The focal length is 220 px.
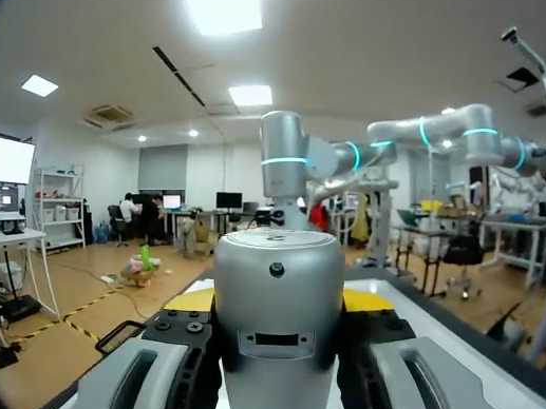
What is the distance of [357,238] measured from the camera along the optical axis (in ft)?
13.999

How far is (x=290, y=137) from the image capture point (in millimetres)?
451

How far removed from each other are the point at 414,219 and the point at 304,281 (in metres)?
2.500

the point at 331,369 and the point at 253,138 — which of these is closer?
the point at 331,369

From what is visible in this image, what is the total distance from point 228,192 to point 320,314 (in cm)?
496.5

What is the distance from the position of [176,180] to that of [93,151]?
223.6cm

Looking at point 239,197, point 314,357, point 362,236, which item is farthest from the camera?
point 239,197

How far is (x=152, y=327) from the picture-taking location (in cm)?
6.5

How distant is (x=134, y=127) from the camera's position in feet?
12.717

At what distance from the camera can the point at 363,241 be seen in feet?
14.233

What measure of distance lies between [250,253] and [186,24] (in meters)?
2.332

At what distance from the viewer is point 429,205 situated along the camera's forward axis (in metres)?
3.953

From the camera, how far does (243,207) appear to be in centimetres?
475.6

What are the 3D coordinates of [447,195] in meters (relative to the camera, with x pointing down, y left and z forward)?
(-0.155, -3.921, 3.932)

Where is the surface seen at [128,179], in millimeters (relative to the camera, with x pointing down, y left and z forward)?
(-584, 3688, 4812)

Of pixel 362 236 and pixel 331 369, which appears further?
pixel 362 236

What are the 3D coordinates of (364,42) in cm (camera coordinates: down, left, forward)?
(-167.8, -93.9, 172.5)

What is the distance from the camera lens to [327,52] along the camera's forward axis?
6.544ft

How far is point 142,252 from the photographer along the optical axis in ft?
7.574

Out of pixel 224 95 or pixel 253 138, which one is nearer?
pixel 224 95

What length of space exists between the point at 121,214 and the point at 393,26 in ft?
18.938

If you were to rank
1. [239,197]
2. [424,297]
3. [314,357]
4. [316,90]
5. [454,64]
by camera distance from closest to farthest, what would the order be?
[314,357] → [424,297] → [454,64] → [316,90] → [239,197]

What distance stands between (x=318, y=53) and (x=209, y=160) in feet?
11.669
